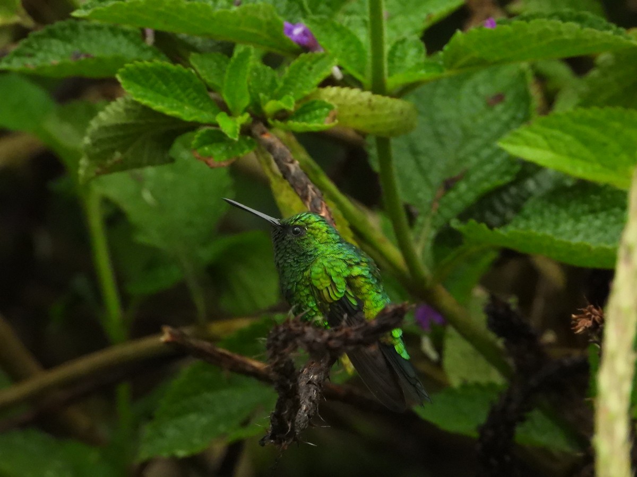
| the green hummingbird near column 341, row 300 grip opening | 2.3 cm |
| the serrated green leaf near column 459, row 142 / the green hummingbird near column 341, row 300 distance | 10.6 cm |
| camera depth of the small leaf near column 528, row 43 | 29.4 cm |
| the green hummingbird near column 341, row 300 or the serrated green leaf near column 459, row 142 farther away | the serrated green leaf |
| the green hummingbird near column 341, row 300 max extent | 7.5 cm |
